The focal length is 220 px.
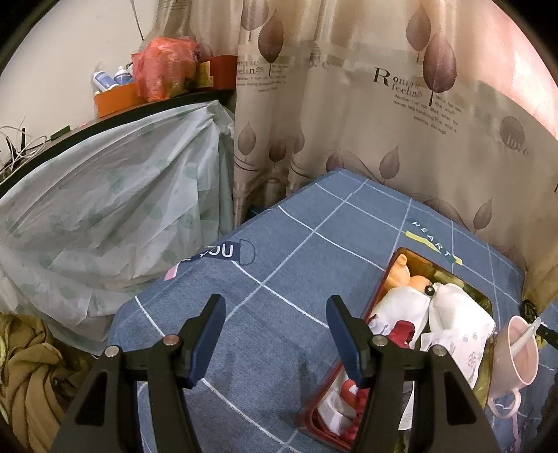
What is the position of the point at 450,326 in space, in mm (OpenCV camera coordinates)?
(157, 78, 132)

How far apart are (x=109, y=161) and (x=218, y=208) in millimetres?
422

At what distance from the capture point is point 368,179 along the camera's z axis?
49.5 centimetres

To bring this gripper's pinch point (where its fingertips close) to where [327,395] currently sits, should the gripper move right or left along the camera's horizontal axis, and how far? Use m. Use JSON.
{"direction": "right", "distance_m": 0.039}

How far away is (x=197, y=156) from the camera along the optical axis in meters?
0.581

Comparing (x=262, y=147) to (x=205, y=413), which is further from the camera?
(x=262, y=147)

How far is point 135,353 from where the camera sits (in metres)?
0.066

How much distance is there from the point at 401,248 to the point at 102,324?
86.8 centimetres

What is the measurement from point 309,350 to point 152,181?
1.871ft

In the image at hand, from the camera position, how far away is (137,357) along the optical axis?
0.064 m

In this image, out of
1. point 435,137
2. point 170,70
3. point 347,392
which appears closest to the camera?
point 347,392

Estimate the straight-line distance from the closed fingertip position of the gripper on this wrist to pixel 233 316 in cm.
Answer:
10.5

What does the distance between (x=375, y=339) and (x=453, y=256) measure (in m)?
0.376

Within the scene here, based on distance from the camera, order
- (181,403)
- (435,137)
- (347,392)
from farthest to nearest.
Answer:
(435,137) > (347,392) > (181,403)

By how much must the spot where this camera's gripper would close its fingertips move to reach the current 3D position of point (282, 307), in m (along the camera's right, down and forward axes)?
(0.008, 0.040, 0.096)

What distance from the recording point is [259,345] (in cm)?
19.2

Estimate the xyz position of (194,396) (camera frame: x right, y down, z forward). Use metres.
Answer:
(-0.073, 0.140, 0.144)

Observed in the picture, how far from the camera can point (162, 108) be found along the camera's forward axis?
1.510 feet

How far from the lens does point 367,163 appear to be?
489mm

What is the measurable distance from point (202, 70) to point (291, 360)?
2.683 ft

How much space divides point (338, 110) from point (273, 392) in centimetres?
56.6

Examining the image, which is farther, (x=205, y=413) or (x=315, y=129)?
(x=315, y=129)

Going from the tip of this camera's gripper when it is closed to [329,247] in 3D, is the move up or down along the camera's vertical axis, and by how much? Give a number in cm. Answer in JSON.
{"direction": "up", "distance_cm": 2.4}

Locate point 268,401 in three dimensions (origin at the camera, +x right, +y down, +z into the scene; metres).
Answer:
(-0.006, 0.142, 0.149)

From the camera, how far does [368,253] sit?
0.301 m

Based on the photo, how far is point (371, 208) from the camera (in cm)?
39.4

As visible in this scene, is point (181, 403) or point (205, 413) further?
point (205, 413)
